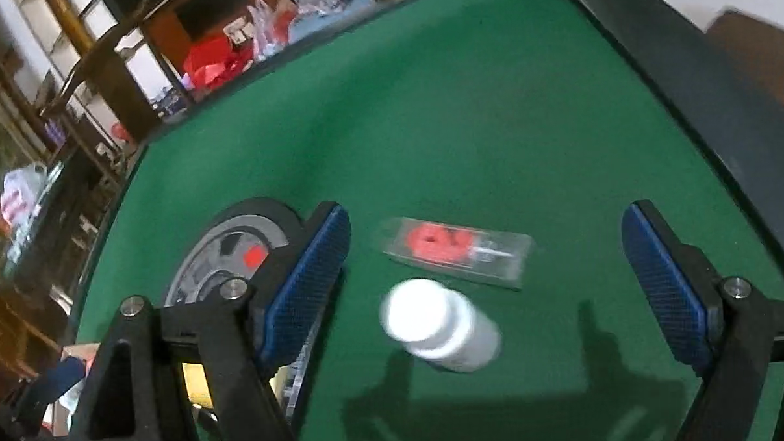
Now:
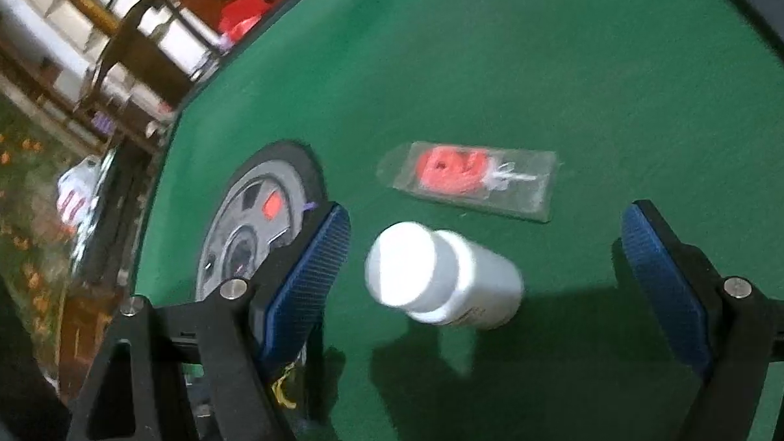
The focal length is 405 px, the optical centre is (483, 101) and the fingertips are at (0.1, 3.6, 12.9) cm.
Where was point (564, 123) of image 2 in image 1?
[538, 211]
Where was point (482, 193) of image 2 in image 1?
[467, 264]
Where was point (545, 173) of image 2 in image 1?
[522, 251]
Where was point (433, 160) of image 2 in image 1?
[424, 234]
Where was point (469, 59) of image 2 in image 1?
[454, 150]
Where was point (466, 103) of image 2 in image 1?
[452, 188]
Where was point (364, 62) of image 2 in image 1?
[352, 138]
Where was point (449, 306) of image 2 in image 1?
[447, 345]
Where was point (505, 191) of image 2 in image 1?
[487, 263]
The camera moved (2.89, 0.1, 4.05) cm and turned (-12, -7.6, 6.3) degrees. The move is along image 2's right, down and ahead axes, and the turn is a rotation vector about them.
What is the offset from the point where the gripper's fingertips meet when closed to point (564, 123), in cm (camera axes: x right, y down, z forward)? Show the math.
Same point in image 1: (538, 211)
Lens distortion: small
Corrected for the turn = (538, 211) rotated by (12, 7.6, -6.3) degrees = (599, 116)
Shift in x = 599 - 564 = 35 px
Pixels from centre = 599 - 483 = 116 px
Depth = (focal length * move right - pixels from centre * move ahead) / shift = (405 * 2.89 - 116 * 4.05) / 35 = (1170.45 - 469.8) / 35 = 700.65 / 35 = 20.0 cm
Right of the camera = (x - centre x) * depth / focal length = (564 - 483) * 20.0 / 405 = 4.0 cm
Down from the camera = (y - centre y) * depth / focal length = (123 - 101) * 20.0 / 405 = 1.1 cm
Offset = (right, down, depth) - fingertips = (4.0, 1.1, 20.0) - (0.1, 3.6, 12.9) = (3.9, -2.5, 7.1) cm
Would the fingertips close on that exact spot? no
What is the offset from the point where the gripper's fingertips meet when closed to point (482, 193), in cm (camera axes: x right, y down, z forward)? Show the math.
Same point in image 1: (467, 264)
Lens distortion: small
Corrected for the turn = (467, 264) rotated by (12, 7.6, -6.3) degrees = (533, 170)
Shift in x = 533 - 482 = 51 px
Pixels from centre = 533 - 483 = 50 px
Depth = (focal length * move right - pixels from centre * move ahead) / shift = (405 * 2.89 - 50 * 4.05) / 51 = (1170.45 - 202.5) / 51 = 967.95 / 51 = 19.0 cm
Right of the camera = (x - centre x) * depth / focal length = (482 - 483) * 19.0 / 405 = 0.0 cm
Down from the camera = (y - centre y) * depth / focal length = (193 - 101) * 19.0 / 405 = 4.3 cm
Offset = (right, down, depth) - fingertips = (0.0, 4.3, 19.0) - (0.1, 3.6, 12.9) = (-0.1, 0.7, 6.1) cm
Would the fingertips close on that exact spot? no
